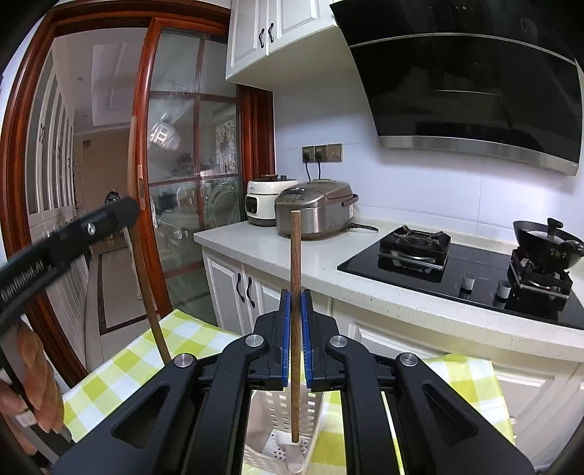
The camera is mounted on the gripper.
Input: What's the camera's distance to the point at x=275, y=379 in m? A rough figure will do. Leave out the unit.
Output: 0.06
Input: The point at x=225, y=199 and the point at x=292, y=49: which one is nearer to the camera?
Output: point at x=292, y=49
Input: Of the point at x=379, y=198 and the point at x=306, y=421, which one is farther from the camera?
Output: point at x=379, y=198
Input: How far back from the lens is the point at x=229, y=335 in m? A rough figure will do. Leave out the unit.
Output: 0.48
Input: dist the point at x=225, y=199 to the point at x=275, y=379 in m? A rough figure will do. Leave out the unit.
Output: 1.39
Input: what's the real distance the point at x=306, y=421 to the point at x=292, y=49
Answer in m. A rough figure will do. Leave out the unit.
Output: 1.15
